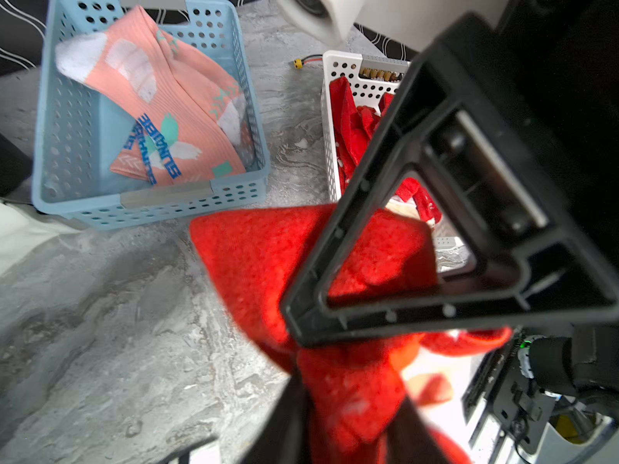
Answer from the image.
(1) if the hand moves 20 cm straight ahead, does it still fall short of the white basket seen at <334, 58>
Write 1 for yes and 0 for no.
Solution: 1
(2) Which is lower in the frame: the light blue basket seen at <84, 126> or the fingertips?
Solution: The fingertips are lower in the frame.
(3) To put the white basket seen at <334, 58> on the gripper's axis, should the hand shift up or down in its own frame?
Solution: To aim directly at the white basket seen at <334, 58>, the end effector must shift, in its own frame, up.
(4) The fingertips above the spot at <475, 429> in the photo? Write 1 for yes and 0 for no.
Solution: 1.
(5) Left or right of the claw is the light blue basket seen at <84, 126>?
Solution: Left for the light blue basket seen at <84, 126>.
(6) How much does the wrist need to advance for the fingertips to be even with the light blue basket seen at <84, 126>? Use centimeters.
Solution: 26.9 cm or so.
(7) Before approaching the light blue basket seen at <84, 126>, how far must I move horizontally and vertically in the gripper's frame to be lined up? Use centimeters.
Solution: The gripper should go 31.9 cm to the left and 4.1 cm up.
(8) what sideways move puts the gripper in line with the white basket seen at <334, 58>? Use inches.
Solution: 0.7 in to the left or so.
